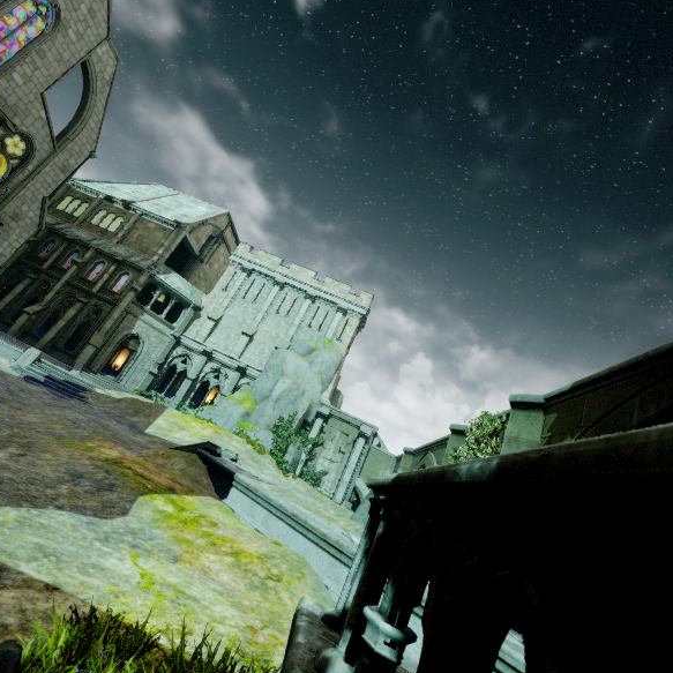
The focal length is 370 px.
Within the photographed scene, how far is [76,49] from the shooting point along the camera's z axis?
2255 centimetres

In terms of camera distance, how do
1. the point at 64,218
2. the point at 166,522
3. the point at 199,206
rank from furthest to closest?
the point at 199,206 > the point at 64,218 > the point at 166,522

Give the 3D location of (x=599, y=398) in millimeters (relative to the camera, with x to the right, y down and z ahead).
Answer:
(5162, 1214, 7513)

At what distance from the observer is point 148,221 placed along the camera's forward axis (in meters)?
32.7

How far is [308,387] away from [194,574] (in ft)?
75.6

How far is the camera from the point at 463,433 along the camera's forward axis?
1440cm

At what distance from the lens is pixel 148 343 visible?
2956cm

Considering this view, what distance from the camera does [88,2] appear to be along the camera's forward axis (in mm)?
22087

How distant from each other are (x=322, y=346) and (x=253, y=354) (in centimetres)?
589

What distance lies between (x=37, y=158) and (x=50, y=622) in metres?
29.9

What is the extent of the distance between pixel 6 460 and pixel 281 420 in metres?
19.6

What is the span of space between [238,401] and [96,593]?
2447 cm

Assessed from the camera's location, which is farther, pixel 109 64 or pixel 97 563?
pixel 109 64

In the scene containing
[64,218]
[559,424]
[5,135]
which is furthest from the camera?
[64,218]

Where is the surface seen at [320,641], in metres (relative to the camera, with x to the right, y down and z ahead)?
(-0.10, 1.67, 2.08)

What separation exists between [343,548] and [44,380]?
1810 cm

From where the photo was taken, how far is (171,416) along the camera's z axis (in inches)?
842

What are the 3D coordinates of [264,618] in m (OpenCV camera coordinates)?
(-0.99, 3.80, 5.09)

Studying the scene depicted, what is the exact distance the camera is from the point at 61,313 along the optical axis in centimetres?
4060

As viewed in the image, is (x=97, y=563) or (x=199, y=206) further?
(x=199, y=206)

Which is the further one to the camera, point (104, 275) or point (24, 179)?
point (104, 275)

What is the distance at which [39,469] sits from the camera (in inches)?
292

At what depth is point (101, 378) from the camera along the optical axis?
26612 millimetres
